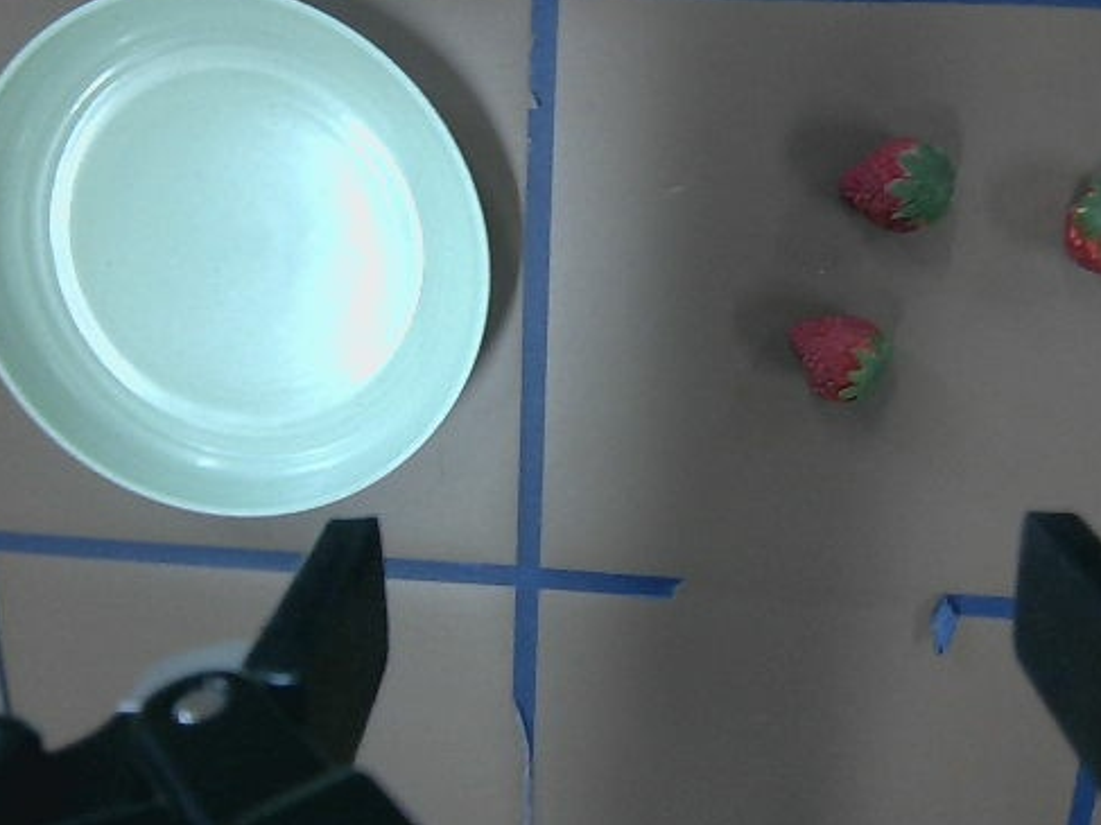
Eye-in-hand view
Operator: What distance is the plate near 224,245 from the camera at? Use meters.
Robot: Roughly 0.395 meters
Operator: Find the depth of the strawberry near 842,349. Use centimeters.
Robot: Roughly 37.0 centimeters
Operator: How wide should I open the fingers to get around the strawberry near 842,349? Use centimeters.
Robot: Roughly 3.0 centimeters
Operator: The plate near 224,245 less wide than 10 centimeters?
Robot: No
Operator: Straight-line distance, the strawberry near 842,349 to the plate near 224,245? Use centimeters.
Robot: Roughly 23.0 centimeters
